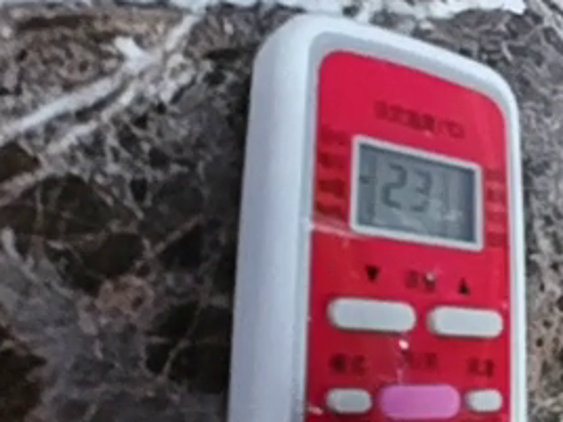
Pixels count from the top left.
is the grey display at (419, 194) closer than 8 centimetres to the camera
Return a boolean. false
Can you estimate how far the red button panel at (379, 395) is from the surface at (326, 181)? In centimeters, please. 3.4
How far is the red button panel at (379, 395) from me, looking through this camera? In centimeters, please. 10.9
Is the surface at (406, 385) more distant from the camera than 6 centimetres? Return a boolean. true
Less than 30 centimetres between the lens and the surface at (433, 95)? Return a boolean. true
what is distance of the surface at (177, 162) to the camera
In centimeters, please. 12.0
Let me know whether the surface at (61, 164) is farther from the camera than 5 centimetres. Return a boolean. true
